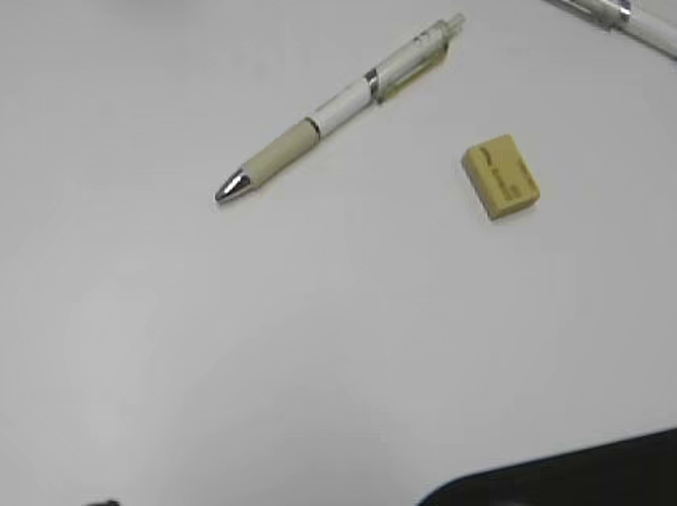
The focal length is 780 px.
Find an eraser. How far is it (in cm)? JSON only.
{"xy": [496, 167], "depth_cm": 34.0}
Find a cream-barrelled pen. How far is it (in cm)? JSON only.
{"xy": [429, 48], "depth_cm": 35.7}
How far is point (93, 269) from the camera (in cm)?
32.4
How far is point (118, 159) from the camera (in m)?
0.34
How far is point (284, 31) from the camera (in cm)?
36.2
